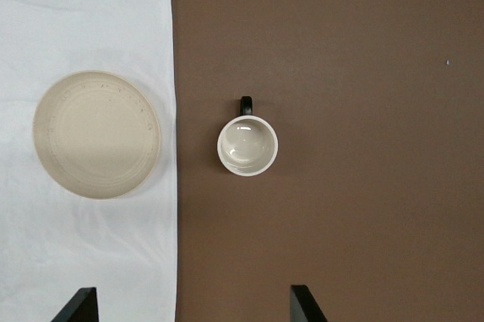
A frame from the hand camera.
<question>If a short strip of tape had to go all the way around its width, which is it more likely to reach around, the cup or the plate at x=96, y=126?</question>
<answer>the cup</answer>
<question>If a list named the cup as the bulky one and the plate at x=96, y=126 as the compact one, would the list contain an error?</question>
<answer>yes</answer>
